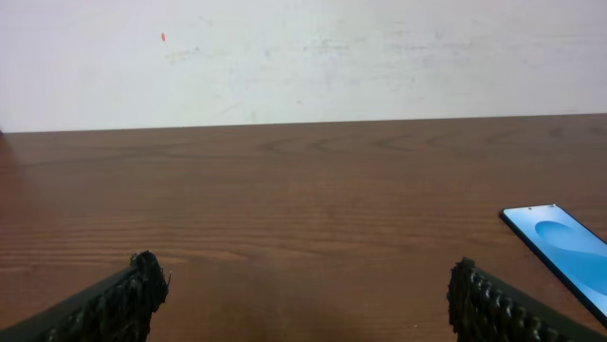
Prompt: Left/right offset of the phone with respect to the end effector?
Response: Roughly 266 millimetres to the right for the phone.

Prompt: how far ahead along the gripper direction is the phone
Response: Approx. 171 millimetres.

